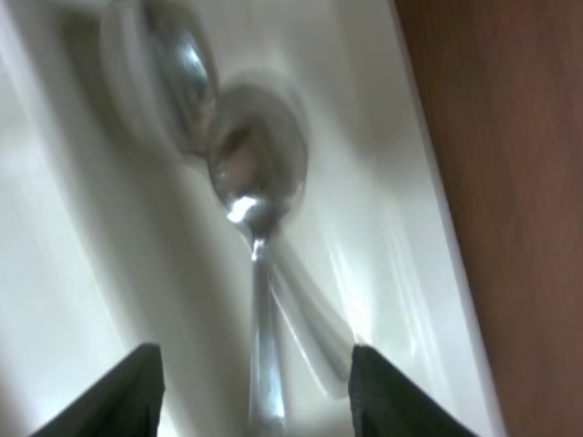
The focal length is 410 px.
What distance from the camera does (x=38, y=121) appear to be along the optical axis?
150mm

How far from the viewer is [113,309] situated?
6.89 inches

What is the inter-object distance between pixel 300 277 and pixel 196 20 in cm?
12.2

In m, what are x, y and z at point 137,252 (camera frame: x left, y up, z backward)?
(0.067, -0.015, -0.174)

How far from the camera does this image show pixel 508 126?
0.223 meters

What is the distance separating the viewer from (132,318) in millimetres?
176

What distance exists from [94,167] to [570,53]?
0.803 ft

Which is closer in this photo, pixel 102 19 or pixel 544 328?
pixel 102 19

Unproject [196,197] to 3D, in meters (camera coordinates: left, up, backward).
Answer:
(0.042, 0.009, -0.178)

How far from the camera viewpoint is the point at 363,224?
0.637 feet

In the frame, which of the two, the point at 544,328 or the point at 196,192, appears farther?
the point at 544,328

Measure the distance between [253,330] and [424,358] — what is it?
3.06 inches

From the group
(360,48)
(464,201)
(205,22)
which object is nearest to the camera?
(205,22)

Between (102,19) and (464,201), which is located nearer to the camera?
(102,19)

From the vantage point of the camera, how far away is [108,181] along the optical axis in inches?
6.47

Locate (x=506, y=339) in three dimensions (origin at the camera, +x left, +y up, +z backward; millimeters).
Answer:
(-118, -67, -241)

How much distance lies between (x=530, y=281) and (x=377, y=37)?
6.17 inches

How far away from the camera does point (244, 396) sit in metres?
0.197

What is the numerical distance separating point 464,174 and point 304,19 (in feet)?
0.367

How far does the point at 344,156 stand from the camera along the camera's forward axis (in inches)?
7.48

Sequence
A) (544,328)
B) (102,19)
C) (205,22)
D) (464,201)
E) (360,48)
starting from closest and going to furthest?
(102,19)
(205,22)
(360,48)
(464,201)
(544,328)

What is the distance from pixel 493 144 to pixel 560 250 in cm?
7.6

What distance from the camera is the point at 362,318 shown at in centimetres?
20.5
